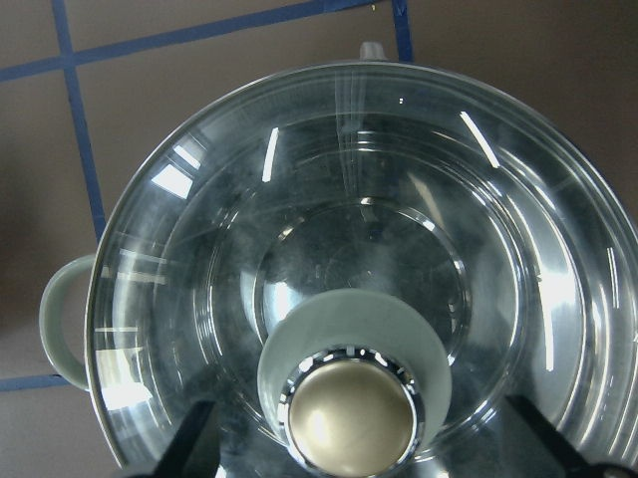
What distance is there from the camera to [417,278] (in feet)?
0.93

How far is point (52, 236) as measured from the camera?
352 mm

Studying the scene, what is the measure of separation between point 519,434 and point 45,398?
0.38 metres

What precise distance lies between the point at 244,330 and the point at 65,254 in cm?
17.1

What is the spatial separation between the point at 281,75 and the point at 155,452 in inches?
7.19

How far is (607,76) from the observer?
30.0 cm

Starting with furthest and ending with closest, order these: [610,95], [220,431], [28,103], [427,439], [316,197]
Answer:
[28,103]
[610,95]
[316,197]
[427,439]
[220,431]

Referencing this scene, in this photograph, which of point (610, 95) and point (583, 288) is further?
point (610, 95)

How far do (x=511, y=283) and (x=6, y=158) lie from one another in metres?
0.37

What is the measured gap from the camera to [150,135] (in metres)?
0.34

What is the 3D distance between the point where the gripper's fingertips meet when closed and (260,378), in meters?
0.04

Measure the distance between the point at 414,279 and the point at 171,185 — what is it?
0.15 meters

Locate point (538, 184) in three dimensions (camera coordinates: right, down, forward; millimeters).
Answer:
(90, -22, 195)

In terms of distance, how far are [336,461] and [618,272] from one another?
5.22 inches

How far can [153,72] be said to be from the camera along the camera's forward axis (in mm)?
332

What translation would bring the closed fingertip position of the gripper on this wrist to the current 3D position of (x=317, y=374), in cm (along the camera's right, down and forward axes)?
(-1.3, -1.8, -1.9)

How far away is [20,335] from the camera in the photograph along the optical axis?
36.2 centimetres

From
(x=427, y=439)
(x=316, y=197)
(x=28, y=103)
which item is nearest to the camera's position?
(x=427, y=439)

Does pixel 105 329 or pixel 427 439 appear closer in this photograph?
pixel 427 439

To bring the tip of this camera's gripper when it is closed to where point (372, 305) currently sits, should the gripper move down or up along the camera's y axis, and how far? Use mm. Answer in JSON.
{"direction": "up", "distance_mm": 36}

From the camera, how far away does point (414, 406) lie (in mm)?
137

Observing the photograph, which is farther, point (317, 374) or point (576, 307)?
point (576, 307)

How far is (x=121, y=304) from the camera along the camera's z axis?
213 mm

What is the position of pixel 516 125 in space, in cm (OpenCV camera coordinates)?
(7.7, -4.4, 18.6)

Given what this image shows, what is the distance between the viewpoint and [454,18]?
0.31 meters

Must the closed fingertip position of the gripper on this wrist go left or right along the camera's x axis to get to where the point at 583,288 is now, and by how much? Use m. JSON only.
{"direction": "right", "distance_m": 0.100}

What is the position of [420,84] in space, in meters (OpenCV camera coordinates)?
(0.039, -0.063, 0.190)
